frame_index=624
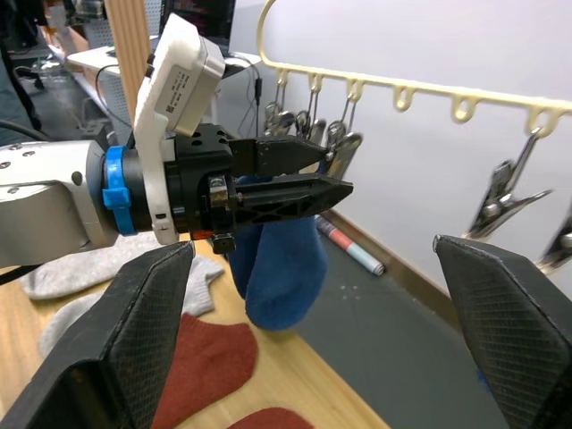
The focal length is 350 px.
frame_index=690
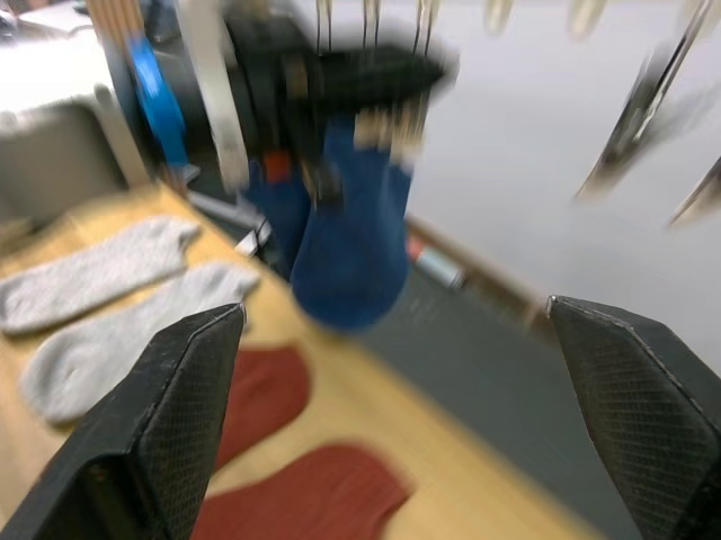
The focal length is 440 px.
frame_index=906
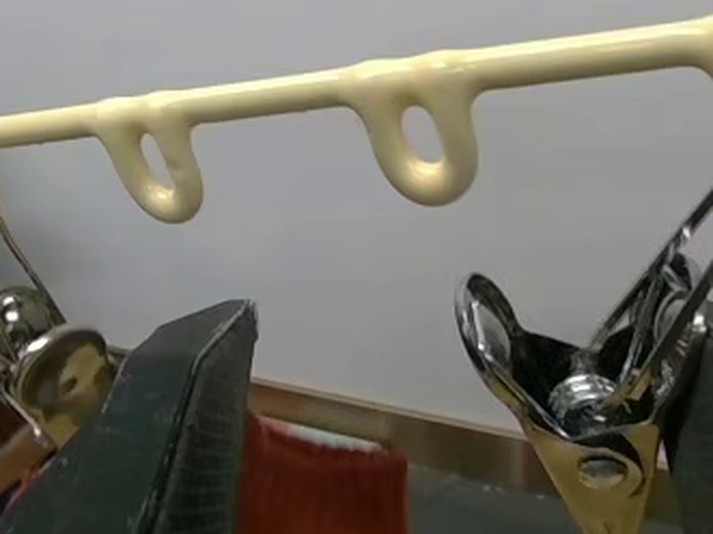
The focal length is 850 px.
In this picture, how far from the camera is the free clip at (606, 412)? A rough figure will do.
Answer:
Somewhere near 0.09 m.
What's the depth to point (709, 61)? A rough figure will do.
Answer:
0.09 m or so.
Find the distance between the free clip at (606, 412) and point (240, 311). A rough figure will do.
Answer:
Just about 0.04 m.
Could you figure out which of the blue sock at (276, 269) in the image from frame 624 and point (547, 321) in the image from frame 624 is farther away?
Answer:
The blue sock at (276, 269) in the image from frame 624 is the farther one.
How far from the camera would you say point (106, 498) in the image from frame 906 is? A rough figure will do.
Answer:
Maybe 0.07 m.
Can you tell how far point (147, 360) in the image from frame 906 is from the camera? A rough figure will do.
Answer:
That's 0.08 m.
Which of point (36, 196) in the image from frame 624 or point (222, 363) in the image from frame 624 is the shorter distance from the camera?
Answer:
Point (36, 196) in the image from frame 624 is closer.
